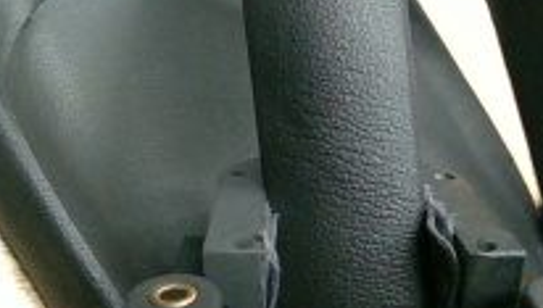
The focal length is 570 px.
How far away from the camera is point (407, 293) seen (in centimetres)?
8.4

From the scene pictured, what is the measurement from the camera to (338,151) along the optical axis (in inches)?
3.41

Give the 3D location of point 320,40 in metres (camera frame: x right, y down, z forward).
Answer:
(0.007, -0.017, 0.088)

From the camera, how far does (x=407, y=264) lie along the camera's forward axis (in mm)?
85

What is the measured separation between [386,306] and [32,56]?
87mm

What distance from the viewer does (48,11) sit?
0.423 feet

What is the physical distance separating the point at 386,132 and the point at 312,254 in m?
0.022

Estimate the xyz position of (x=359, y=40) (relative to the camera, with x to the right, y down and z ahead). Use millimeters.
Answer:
(13, -17, 89)

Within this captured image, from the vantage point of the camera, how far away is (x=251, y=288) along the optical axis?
0.253 ft

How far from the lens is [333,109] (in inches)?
3.43

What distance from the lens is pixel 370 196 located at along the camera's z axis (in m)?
0.086

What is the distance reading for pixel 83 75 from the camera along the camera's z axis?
12.6 centimetres

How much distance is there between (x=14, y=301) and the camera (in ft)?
0.351

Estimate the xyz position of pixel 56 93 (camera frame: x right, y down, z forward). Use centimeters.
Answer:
(-4.4, -1.2, 11.9)
